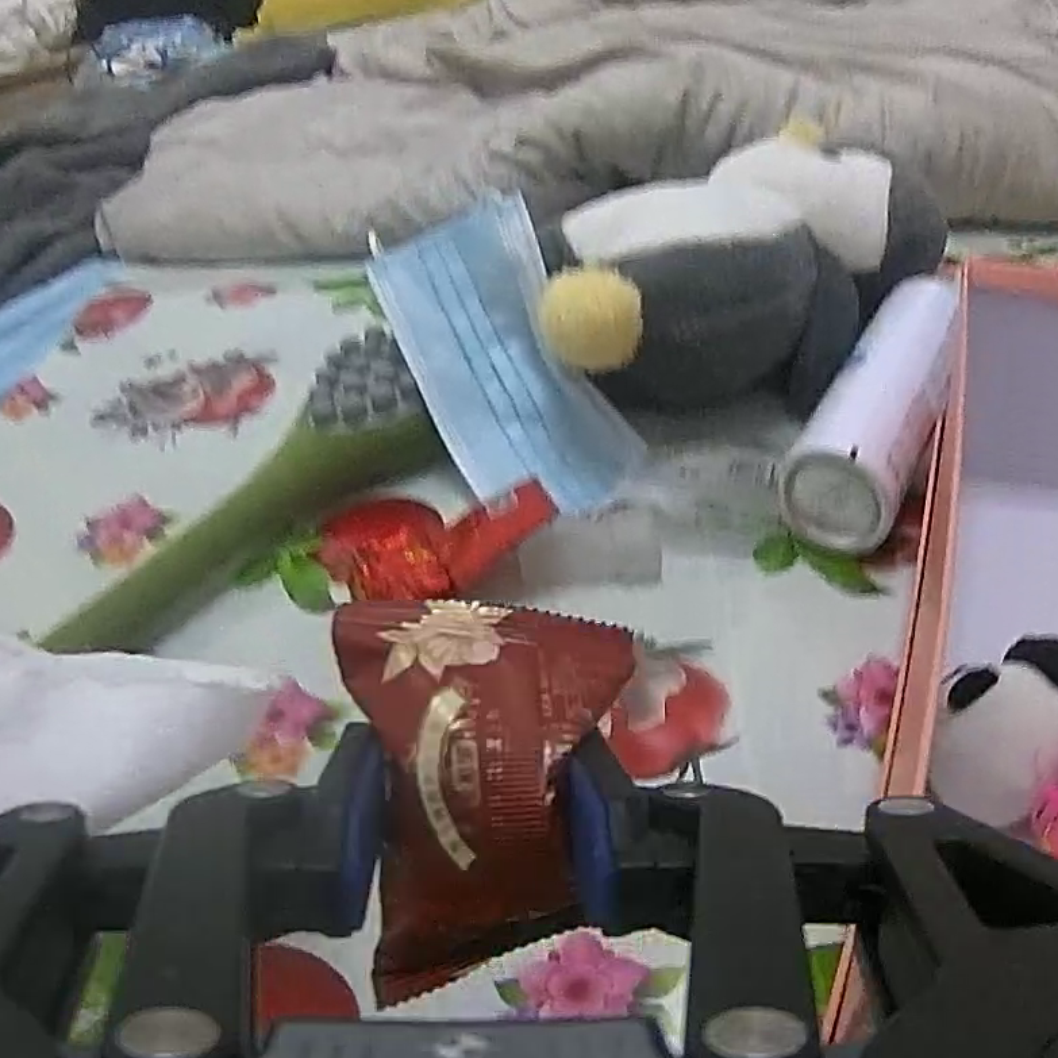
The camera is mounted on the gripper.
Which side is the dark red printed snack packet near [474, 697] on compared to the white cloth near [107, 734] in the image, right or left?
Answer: Right
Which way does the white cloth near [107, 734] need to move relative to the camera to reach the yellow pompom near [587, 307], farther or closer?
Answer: Farther
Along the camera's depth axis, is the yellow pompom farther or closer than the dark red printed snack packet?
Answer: Farther
